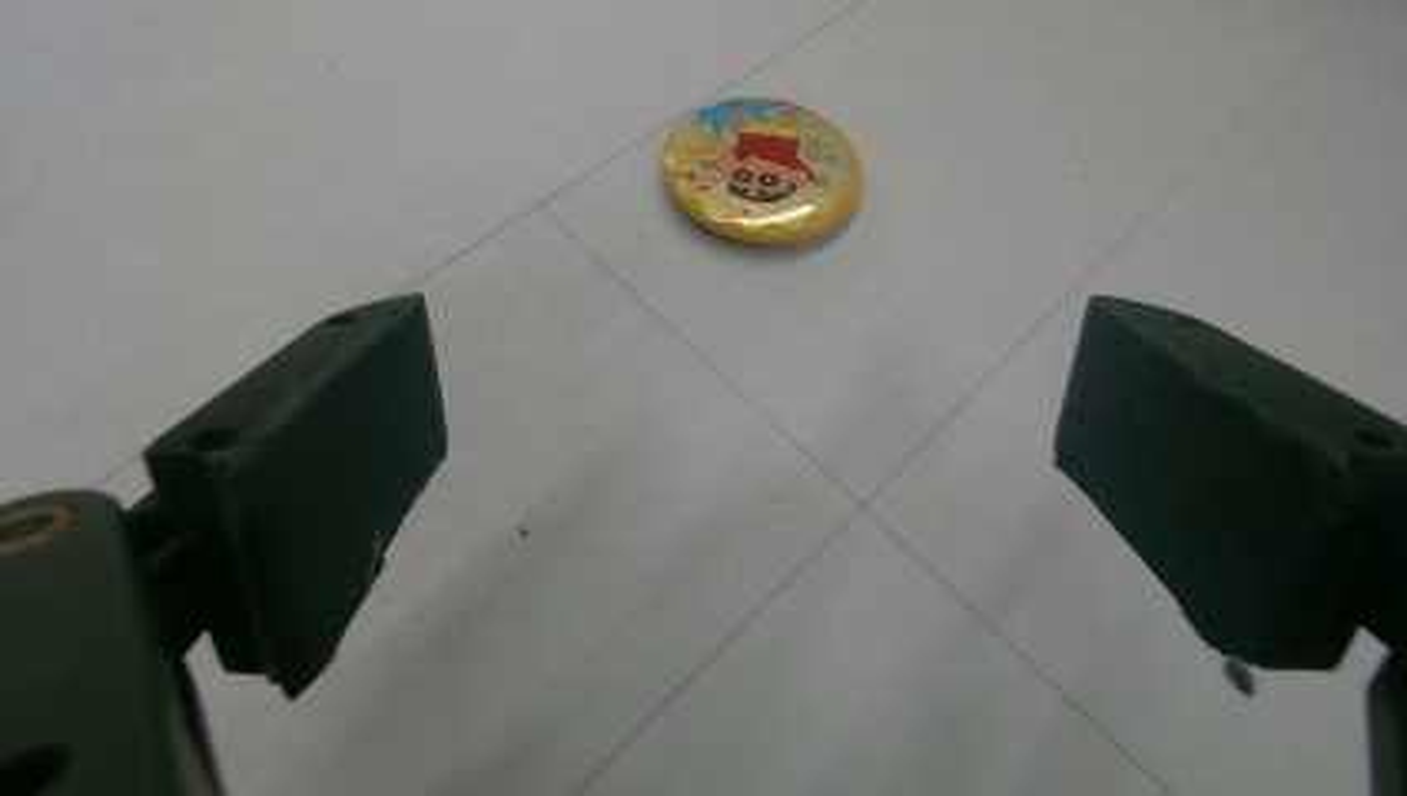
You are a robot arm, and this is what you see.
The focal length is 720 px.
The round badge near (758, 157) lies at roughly 156 mm from the camera.
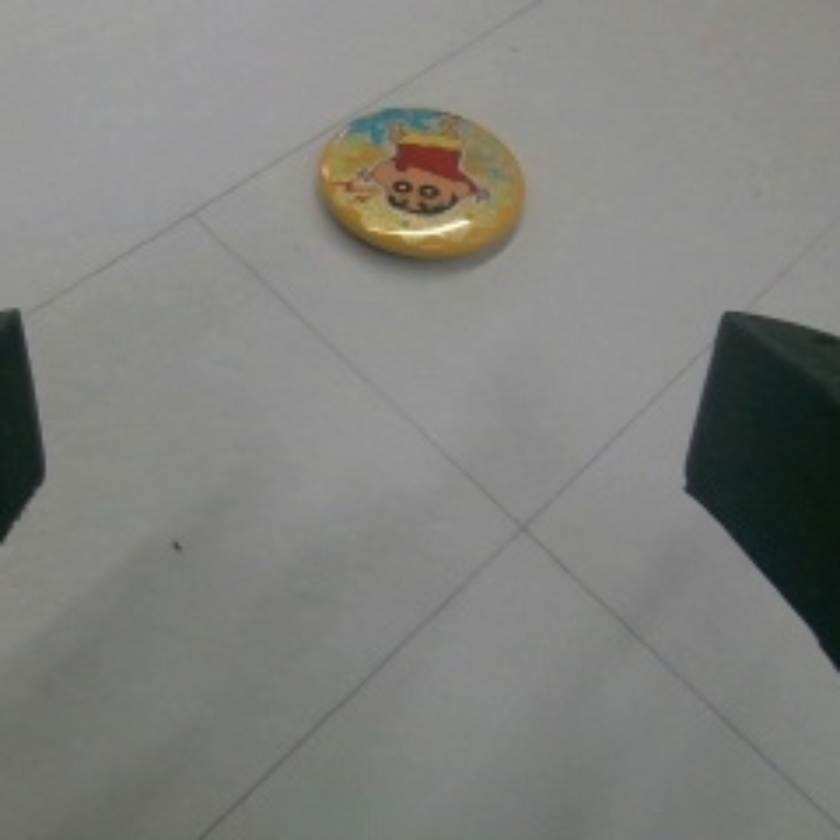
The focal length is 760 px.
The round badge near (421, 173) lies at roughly 160 mm from the camera.
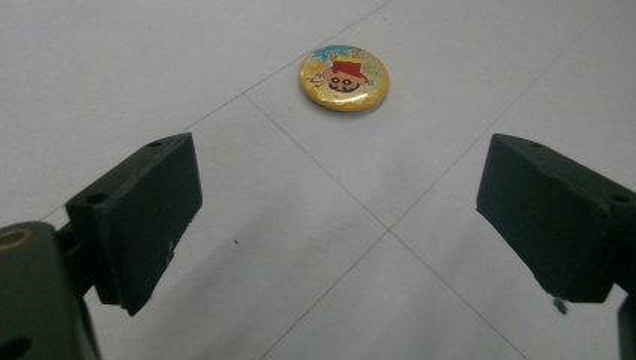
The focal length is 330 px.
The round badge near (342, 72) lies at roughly 156 mm from the camera.
